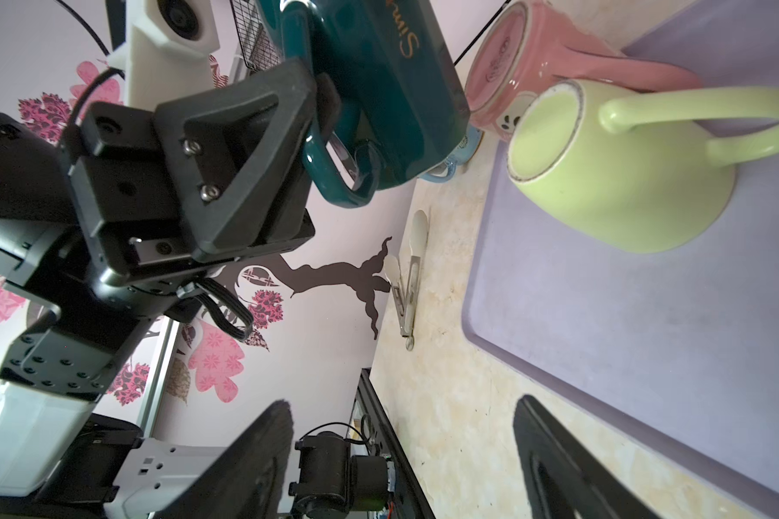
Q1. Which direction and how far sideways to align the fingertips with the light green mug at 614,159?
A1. 11.0 centimeters to the right

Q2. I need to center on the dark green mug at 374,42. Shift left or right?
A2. Left

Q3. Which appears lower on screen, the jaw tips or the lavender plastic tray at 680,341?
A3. The jaw tips

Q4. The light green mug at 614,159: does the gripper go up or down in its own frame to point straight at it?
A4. Up

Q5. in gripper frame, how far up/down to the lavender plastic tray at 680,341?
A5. 3.3 centimeters down

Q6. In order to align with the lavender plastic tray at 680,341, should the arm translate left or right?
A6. Right

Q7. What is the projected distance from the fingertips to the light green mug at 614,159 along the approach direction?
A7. Around 9.5 centimeters

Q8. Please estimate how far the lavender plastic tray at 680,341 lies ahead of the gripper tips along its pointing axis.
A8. Around 6.9 centimeters

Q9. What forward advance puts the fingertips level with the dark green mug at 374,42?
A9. Around 9.1 centimeters

